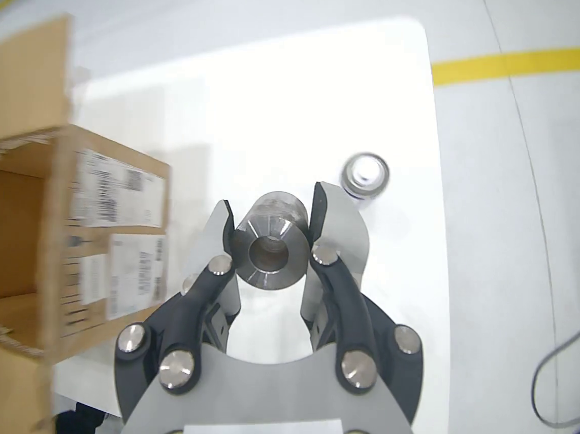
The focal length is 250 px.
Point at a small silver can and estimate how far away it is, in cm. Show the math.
Position in the image: (365, 173)
Endpoints: (349, 159), (381, 193)
Size in the image = √((381 - 349)² + (193 - 159)²) = 47 px
Physical size ≈ 4.1 cm
Depth = focal length × physical size / size in the image = 250 × 4.1 / 47 = 21.8 cm
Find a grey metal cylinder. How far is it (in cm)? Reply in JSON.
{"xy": [270, 246], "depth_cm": 10.7}
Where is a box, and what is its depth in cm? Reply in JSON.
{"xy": [65, 212], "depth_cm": 22.3}
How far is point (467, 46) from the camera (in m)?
0.895
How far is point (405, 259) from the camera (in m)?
0.284
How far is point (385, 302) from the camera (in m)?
0.280
